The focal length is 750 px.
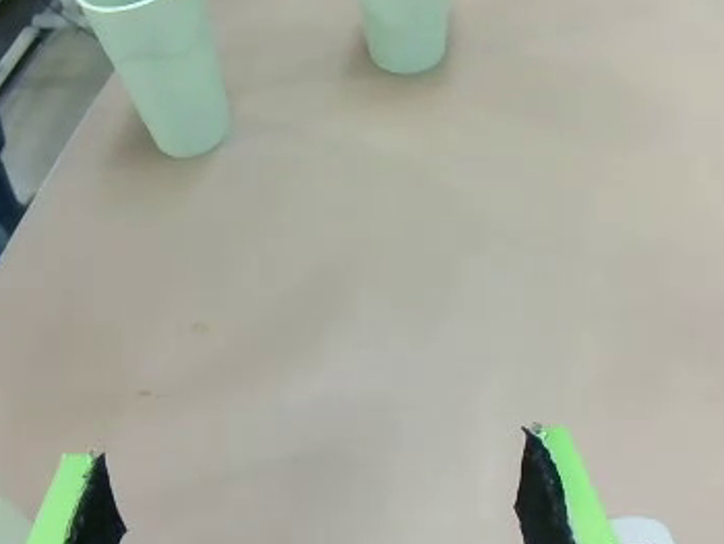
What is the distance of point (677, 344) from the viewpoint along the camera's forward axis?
45.9cm

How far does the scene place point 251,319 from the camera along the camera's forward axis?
0.499 metres

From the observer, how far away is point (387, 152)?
1.882ft

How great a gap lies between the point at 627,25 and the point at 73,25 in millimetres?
2101

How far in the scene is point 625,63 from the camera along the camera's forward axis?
1.999 ft

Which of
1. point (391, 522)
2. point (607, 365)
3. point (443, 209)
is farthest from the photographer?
point (443, 209)

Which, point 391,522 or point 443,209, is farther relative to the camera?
point 443,209

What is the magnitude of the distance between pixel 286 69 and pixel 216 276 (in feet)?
0.724

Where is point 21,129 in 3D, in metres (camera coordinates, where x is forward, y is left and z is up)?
(2.009, 0.989, 0.416)

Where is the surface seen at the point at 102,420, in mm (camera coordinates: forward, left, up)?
(464, 168, -99)

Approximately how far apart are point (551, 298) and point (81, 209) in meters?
0.365

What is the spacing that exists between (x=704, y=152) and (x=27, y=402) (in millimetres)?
536

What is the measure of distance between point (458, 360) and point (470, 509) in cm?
9.7

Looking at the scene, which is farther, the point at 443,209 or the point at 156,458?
the point at 443,209

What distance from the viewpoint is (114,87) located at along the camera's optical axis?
65.3 cm

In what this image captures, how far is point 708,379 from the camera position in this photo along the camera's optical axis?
1.456ft

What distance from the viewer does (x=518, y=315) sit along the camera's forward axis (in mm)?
484

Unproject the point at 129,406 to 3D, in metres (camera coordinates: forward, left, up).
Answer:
(0.469, 0.150, -0.089)

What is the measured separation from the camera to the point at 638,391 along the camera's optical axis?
1.458ft

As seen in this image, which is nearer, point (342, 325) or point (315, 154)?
point (342, 325)

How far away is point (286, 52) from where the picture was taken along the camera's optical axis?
65.4 centimetres

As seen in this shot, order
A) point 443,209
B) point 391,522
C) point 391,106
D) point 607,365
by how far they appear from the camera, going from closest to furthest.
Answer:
point 391,522
point 607,365
point 443,209
point 391,106

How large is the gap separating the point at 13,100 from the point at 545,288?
6.777 feet
